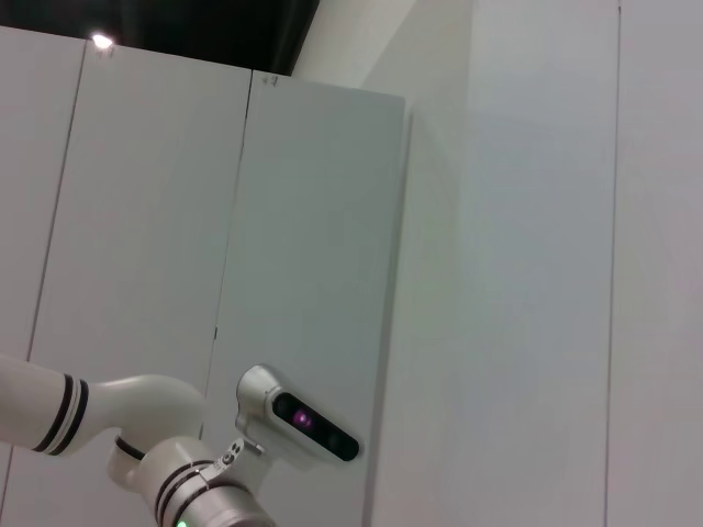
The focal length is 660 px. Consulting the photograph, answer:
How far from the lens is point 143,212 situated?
1.281 m

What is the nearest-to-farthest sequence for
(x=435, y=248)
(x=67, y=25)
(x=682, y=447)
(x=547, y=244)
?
(x=682, y=447)
(x=547, y=244)
(x=435, y=248)
(x=67, y=25)

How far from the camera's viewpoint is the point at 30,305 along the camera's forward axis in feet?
4.020

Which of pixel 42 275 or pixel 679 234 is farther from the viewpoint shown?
pixel 42 275

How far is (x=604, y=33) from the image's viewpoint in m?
0.735

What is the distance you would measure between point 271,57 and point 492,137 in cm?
215.8

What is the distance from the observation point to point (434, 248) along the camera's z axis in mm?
1144

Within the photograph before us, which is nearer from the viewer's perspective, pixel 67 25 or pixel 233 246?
pixel 233 246

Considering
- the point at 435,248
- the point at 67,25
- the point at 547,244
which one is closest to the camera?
the point at 547,244

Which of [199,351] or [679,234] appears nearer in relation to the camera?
[679,234]

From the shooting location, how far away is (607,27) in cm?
73.2

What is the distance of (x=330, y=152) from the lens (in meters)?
1.356

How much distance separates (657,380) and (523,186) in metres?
0.330

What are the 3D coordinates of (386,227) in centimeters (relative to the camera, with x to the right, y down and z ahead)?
(5.5, -7.8, 134.9)

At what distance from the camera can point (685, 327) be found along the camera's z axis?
58.0cm

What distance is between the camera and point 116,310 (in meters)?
1.251

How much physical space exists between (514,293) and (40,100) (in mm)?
973

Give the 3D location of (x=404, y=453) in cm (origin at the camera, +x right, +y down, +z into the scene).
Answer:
(7.8, 32.2, 114.0)

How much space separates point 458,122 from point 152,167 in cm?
59.8

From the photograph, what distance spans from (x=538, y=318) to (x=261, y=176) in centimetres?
71.9

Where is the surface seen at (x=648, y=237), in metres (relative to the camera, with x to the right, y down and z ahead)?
(0.274, -0.027, 0.635)

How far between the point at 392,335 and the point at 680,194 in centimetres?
75.1

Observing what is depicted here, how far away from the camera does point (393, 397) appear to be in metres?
1.233
